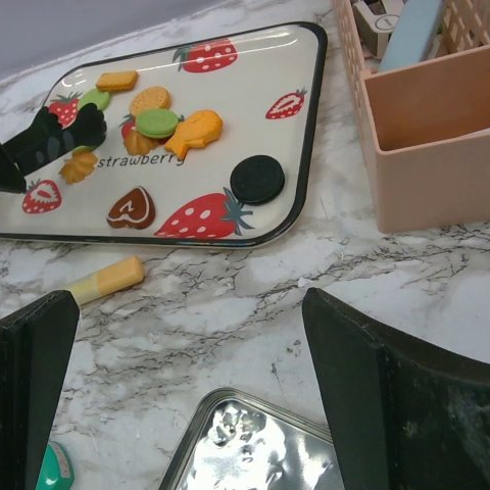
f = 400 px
Along the approach vector, what's the offset from the TCP to the strawberry tray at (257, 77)? Tell me briefly.
=> It's 318 mm.
Estimate the left/right move needed to align the gripper with the strawberry tray. Tell me briefly.
=> Looks like 66 mm to the right.
